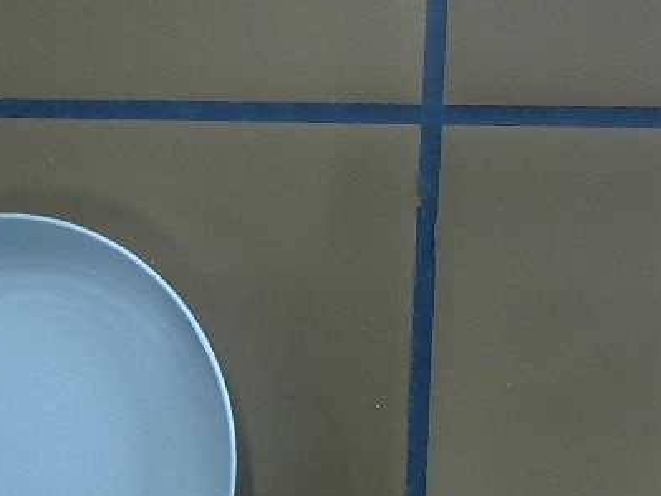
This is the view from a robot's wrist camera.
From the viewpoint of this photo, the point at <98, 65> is 0.40m away.
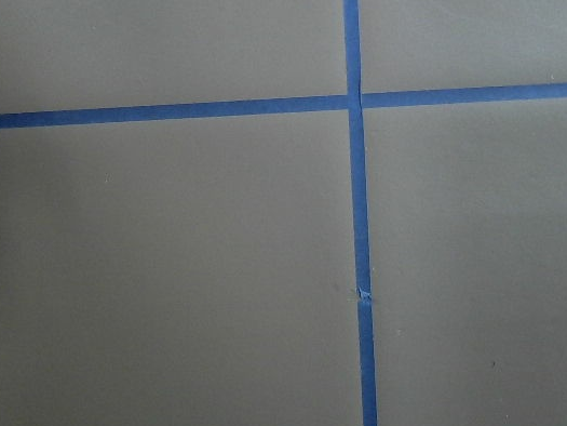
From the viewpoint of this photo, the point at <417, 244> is 0.35m away.
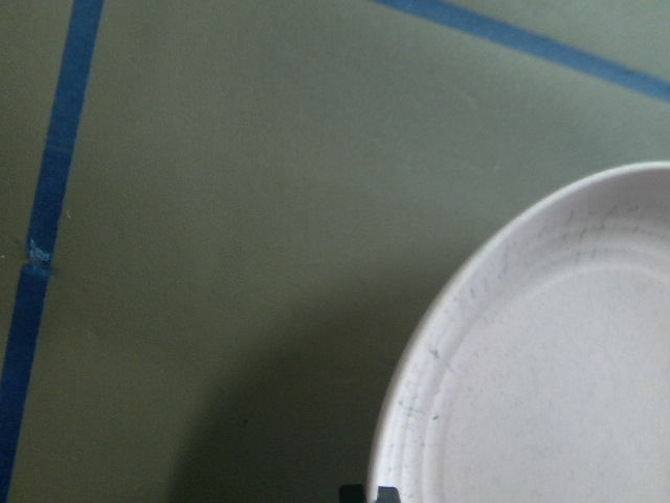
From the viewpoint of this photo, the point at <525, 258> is 0.18m away.
